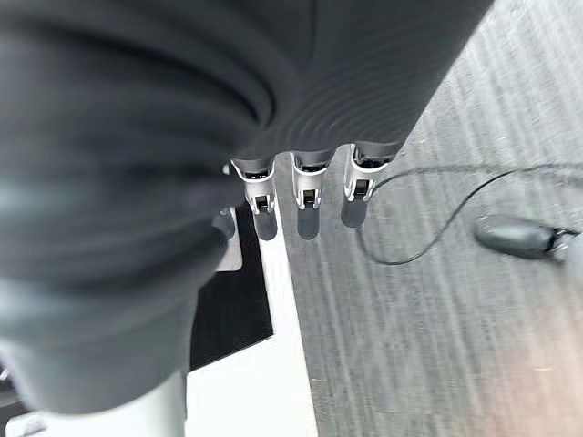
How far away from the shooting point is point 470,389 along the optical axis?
1.835 feet

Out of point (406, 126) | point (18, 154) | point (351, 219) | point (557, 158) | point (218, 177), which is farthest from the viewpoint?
point (557, 158)

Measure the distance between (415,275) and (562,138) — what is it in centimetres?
35.9

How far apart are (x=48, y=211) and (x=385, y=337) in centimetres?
69.0

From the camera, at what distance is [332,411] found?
0.689 metres

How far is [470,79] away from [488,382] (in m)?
0.595

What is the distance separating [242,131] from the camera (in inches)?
2.74

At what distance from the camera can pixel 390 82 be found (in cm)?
7.2

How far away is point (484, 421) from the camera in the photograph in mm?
544

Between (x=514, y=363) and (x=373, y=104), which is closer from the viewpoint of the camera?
(x=373, y=104)

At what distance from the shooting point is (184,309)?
9.1 cm

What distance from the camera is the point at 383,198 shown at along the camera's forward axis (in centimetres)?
64.4

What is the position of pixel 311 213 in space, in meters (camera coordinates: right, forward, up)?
(0.023, 0.195, 0.013)

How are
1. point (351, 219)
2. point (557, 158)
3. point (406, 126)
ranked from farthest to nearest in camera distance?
point (557, 158), point (351, 219), point (406, 126)

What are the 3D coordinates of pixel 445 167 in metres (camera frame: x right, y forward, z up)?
(0.350, 0.602, 0.136)

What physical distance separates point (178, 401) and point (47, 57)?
145 millimetres

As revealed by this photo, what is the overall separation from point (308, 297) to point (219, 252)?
661 millimetres

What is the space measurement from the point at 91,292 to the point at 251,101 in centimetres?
5.5

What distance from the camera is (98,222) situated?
2.17 inches

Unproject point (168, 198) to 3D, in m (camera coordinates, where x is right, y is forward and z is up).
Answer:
(-0.023, 0.061, 0.007)

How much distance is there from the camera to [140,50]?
0.044 metres

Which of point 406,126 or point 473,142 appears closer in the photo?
point 406,126

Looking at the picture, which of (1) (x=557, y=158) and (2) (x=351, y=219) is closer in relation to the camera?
(2) (x=351, y=219)
